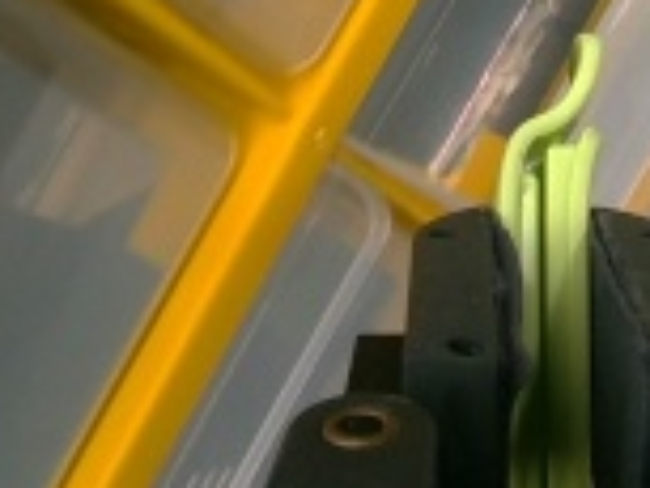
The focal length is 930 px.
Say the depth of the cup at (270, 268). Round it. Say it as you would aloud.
Can't see any cup
